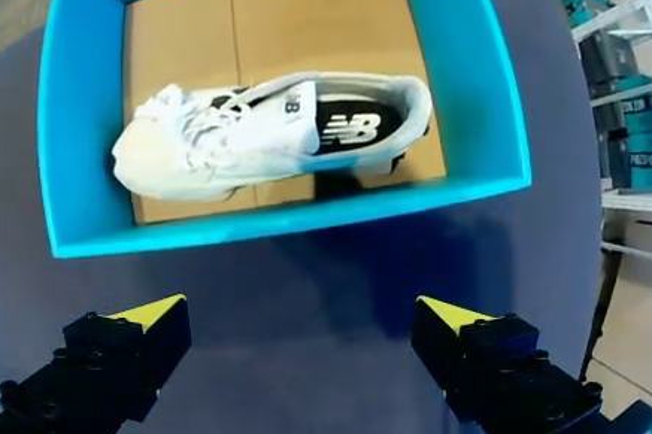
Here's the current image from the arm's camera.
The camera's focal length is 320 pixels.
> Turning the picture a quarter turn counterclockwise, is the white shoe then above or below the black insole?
Below.
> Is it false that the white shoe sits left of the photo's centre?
No.
